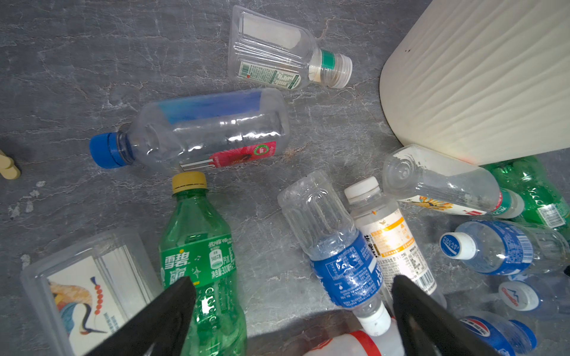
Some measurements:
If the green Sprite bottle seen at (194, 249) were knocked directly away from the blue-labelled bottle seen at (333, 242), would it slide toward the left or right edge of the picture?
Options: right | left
left
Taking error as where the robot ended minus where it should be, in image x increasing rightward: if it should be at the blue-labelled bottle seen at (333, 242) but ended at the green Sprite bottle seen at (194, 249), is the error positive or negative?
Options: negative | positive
negative
